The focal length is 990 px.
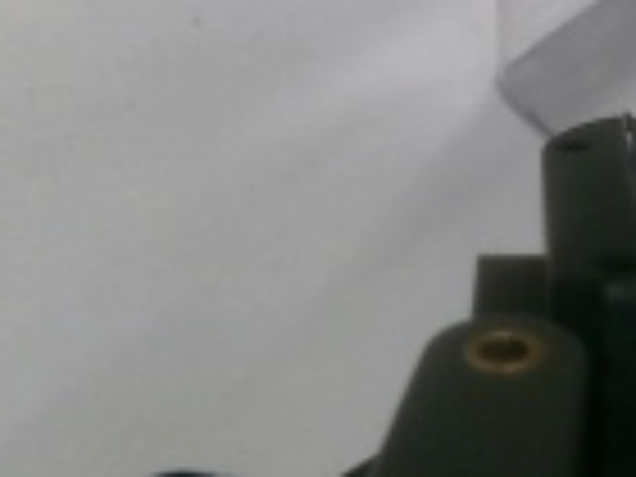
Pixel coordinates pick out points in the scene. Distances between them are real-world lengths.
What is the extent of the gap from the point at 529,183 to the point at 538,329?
0.104 m

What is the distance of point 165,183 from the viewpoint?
0.194 metres

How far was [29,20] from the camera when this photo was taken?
0.218 metres

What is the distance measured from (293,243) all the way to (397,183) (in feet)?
0.072

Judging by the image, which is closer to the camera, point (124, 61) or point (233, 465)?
point (233, 465)

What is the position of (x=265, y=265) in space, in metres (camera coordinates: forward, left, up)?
(0.183, 0.008, -0.005)

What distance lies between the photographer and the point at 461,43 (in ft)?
0.656

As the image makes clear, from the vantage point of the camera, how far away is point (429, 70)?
198 millimetres

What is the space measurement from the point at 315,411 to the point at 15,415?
0.049 meters

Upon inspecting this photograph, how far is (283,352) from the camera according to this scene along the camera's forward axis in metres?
0.175

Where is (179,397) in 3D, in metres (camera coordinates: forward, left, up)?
(0.174, 0.022, -0.027)

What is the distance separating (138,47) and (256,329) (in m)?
0.067

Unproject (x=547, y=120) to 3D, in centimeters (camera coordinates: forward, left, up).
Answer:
(18.7, -4.4, 2.3)

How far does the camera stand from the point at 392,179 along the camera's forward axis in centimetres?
18.7

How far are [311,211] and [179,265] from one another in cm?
2.5

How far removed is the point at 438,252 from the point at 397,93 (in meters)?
0.036

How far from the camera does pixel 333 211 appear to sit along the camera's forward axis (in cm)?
18.6

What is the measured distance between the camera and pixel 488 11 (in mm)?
203

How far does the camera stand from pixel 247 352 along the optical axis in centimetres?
17.6
